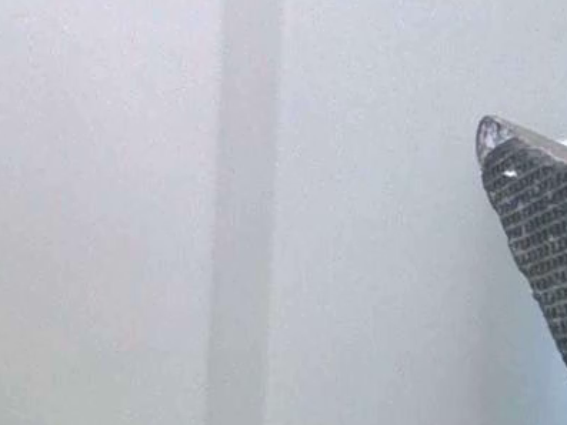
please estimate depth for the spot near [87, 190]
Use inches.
Somewhere near 33.9 inches.
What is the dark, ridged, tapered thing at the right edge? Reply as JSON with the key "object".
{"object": "gripper finger"}
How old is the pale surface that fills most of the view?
I can't tell its age from the photo.
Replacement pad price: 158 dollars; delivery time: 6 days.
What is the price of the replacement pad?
The replacement pad costs 158 dollars.
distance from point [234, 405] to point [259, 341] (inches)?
Best guess: 2.8 inches.
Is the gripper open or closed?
Can't tell; only one finger shows.
